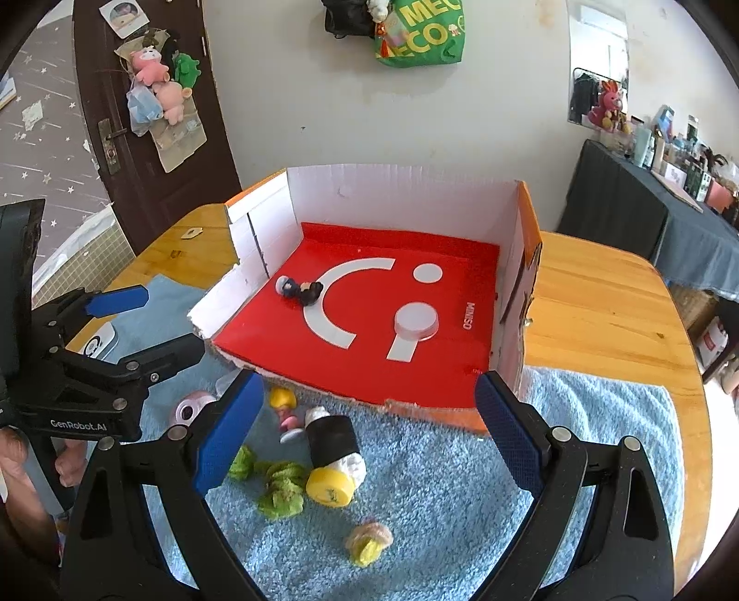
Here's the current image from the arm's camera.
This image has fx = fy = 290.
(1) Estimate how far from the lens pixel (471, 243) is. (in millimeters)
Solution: Its depth is about 302mm.
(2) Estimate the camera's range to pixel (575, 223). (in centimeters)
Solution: Its depth is about 98.1cm.
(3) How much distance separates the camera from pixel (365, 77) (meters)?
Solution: Pixel (365, 77) sits about 0.970m away.
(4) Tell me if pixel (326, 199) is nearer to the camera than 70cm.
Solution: yes
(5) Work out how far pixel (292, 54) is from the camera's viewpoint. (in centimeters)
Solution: Looks like 94.6cm.
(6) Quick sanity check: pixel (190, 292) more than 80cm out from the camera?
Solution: no
